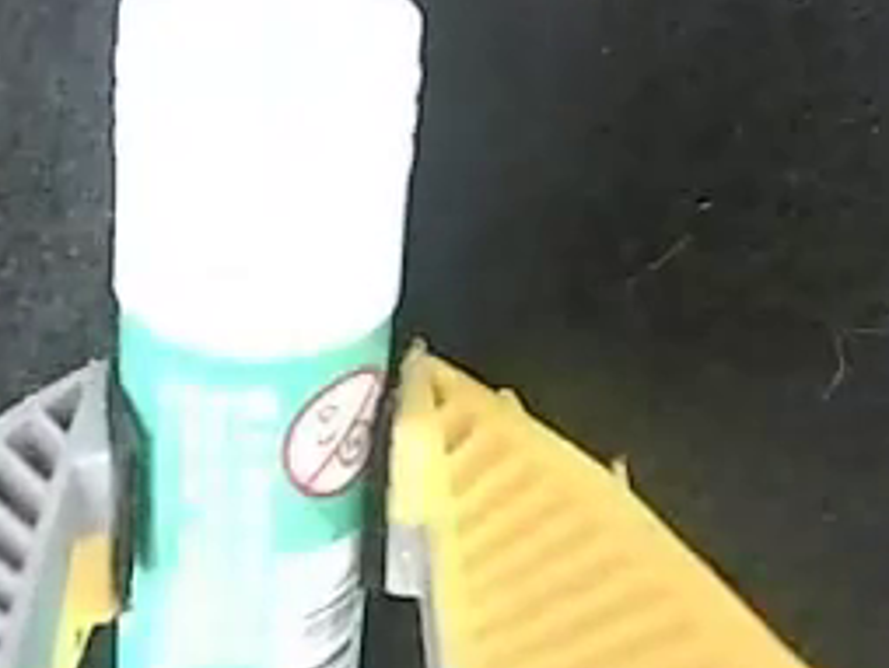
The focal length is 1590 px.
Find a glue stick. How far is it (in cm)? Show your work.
Location: (260, 368)
Edge pixels: (117, 465), (369, 465)
Size in pixels = 369 − 117 = 252 px
Physical size ≈ 1.9 cm
Depth = focal length × physical size / size in pixels = 1590 × 1.9 / 252 = 12.0 cm
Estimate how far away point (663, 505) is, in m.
0.144
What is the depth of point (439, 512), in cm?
11.1
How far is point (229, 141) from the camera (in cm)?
10.3
